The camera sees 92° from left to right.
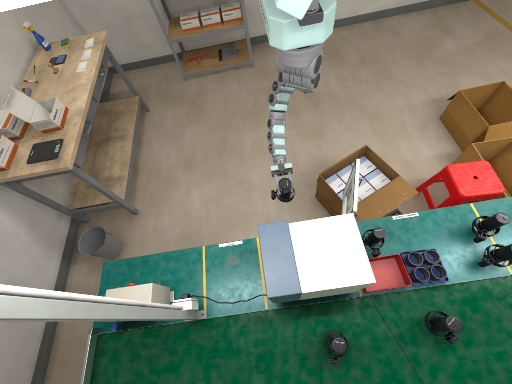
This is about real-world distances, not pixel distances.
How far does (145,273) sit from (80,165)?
3.220 feet

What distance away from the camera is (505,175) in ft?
6.604

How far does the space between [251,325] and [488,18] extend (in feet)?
14.130

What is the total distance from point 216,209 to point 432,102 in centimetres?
242.2

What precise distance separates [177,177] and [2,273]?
1.428 metres

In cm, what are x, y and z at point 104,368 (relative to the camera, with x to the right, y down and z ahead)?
(-70.5, 82.2, 115.5)

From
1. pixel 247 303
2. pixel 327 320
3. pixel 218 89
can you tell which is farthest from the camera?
pixel 218 89

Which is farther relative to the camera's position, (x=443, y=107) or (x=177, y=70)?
(x=177, y=70)

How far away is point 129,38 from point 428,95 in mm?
3524

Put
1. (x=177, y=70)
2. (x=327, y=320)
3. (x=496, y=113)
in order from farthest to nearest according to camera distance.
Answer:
(x=177, y=70) > (x=496, y=113) > (x=327, y=320)

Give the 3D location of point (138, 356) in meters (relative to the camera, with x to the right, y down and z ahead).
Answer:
(-0.549, 0.769, 1.159)

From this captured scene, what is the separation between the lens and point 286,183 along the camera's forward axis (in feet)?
3.986

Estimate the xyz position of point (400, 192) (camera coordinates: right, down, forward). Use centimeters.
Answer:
(100.2, 0.3, 171.9)

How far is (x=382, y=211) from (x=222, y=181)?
55.77 inches

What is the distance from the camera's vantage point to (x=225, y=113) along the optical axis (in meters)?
2.832

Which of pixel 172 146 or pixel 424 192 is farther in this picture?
pixel 172 146

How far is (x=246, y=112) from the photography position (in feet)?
9.173

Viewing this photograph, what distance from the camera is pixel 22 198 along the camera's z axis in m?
1.912

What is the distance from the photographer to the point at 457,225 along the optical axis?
1235 millimetres

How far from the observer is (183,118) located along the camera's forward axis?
2.883 meters

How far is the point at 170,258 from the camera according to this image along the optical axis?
1.352 meters

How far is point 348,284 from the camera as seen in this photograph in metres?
0.869
